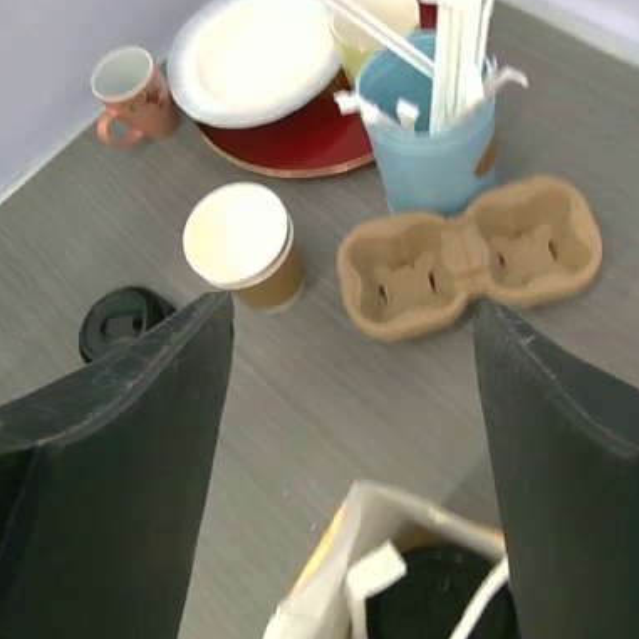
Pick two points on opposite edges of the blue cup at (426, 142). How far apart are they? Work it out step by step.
Actual size: about 11.4 cm
Opposite edges: (426, 76), (426, 210)
Apparent size = 210 - 76 = 134 px
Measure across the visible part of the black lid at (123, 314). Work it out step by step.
Actual size: about 8.0 cm
Opposite edges: (79, 340), (158, 295)
Apparent size = sqrt((158 - 79)^2 + (340 - 295)^2) = 91 px
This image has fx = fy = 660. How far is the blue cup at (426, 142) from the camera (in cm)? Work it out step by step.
Depth = focal length * actual size / apparent size = 660 * 11.4 / 134 = 56.1 cm
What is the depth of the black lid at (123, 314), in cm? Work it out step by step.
Depth = focal length * actual size / apparent size = 660 * 8.0 / 91 = 58.0 cm
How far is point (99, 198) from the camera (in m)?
0.712
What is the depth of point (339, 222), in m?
0.642
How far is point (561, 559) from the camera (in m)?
0.084
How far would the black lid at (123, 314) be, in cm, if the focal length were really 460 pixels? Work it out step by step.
Depth = focal length * actual size / apparent size = 460 * 8.0 / 91 = 40.4 cm
